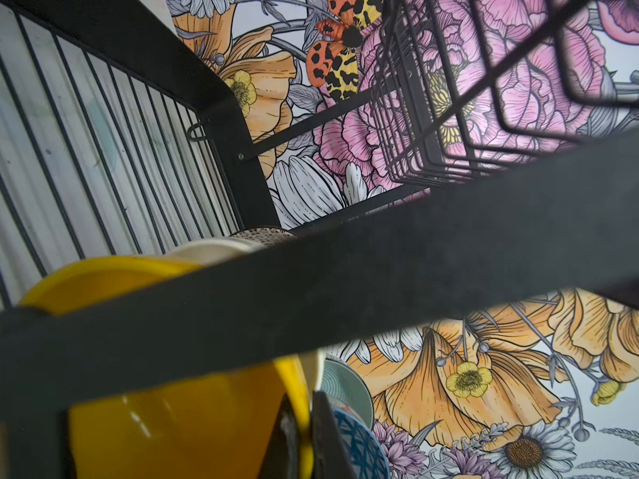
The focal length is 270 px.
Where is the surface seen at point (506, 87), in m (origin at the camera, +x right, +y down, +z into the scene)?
(0.239, -0.182, 0.370)

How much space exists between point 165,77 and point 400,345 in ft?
1.43

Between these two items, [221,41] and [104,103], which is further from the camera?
[221,41]

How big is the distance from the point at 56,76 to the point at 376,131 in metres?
0.34

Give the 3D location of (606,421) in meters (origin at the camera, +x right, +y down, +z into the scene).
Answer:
(0.426, 0.254, 0.410)

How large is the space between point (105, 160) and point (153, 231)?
2.12 inches

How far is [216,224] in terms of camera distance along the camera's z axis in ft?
0.90

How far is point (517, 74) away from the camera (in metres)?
0.37

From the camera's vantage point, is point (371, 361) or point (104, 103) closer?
point (104, 103)

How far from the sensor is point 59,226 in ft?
0.45

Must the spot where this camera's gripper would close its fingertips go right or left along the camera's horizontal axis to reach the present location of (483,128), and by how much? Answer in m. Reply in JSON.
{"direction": "right", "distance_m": 0.224}

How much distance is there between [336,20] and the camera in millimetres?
381

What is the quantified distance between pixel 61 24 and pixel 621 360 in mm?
685

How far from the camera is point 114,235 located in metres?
0.17

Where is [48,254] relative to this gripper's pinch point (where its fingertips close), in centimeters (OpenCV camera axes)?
(-13.1, -4.8, 3.7)

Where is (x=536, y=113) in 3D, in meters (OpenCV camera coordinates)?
(0.277, -0.149, 0.370)

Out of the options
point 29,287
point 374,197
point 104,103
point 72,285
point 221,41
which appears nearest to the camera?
point 72,285

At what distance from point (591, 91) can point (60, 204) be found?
54.9 centimetres

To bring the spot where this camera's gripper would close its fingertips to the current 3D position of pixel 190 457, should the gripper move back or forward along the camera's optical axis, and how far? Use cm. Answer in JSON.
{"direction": "forward", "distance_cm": 2.1}

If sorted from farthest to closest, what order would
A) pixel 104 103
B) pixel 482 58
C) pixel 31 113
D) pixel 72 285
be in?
pixel 482 58 → pixel 104 103 → pixel 31 113 → pixel 72 285

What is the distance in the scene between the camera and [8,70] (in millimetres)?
134

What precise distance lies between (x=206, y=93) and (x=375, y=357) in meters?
0.41

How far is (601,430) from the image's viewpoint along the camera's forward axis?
412 millimetres

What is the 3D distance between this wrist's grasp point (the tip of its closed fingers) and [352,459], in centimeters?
14.1

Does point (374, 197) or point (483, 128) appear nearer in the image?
point (374, 197)

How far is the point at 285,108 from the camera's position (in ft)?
1.32

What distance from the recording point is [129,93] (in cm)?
20.9
